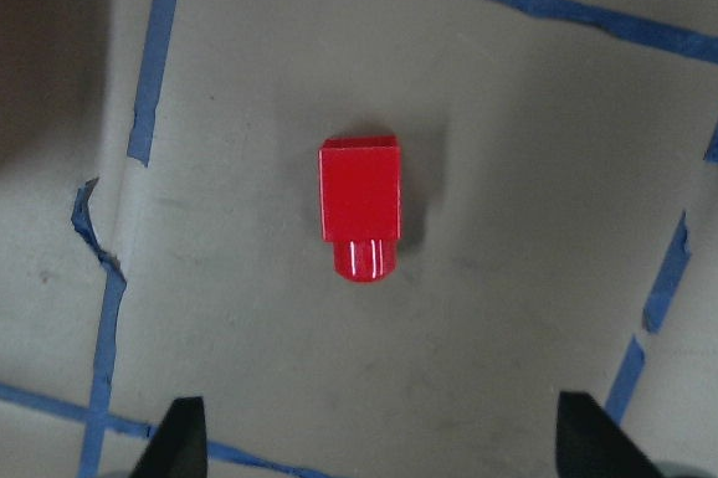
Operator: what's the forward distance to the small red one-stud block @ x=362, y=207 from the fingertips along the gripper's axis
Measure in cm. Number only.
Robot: 6.4
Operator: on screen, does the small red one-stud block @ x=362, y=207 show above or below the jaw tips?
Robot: above
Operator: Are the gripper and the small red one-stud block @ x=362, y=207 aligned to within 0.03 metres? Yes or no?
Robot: no
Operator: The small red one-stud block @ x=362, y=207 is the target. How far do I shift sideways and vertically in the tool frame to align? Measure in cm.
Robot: left: 0.2 / up: 5.0
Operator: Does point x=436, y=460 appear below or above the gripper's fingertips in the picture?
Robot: below
